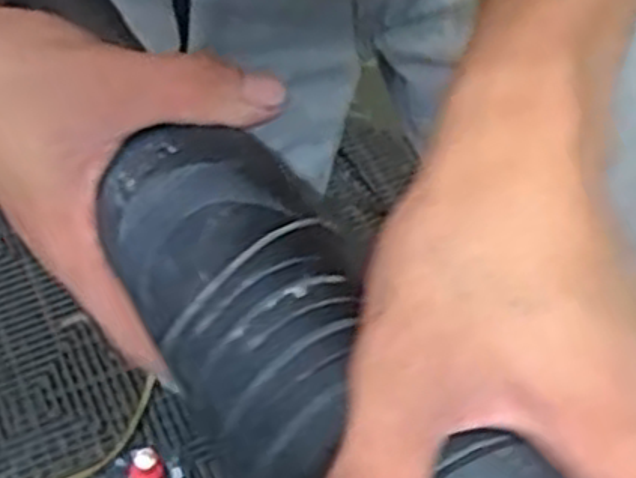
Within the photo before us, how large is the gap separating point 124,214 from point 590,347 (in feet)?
0.526

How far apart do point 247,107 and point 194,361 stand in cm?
8.7

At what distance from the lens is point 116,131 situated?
0.334 m

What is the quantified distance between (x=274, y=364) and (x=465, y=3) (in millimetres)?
362

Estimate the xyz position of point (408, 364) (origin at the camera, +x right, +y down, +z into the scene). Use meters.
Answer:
(0.020, 0.028, 0.224)

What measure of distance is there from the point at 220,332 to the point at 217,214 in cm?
3.9

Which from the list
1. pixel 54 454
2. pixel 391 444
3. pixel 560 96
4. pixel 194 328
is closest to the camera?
pixel 391 444

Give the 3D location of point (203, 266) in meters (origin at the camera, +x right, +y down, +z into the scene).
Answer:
(-0.033, 0.008, 0.292)

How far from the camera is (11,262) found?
1395mm

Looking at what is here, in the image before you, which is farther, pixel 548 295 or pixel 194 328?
pixel 194 328

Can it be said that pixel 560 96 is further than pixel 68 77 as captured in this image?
No

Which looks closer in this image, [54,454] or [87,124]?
[87,124]

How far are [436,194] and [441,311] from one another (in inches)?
1.23

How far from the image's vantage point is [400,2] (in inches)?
22.31

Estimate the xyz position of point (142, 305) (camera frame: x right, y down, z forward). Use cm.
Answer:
(-5.4, 2.1, 31.2)

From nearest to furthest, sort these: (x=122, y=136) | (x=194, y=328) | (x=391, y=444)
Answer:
(x=391, y=444)
(x=194, y=328)
(x=122, y=136)

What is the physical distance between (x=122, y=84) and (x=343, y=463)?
6.53 inches

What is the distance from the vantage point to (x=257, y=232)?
295 millimetres

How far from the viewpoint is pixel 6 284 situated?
1.371 meters

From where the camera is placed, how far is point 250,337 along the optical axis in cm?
27.2

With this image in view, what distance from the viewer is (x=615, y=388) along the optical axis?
8.68 inches

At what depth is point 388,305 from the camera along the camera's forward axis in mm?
231

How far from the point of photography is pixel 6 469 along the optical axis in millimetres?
1209
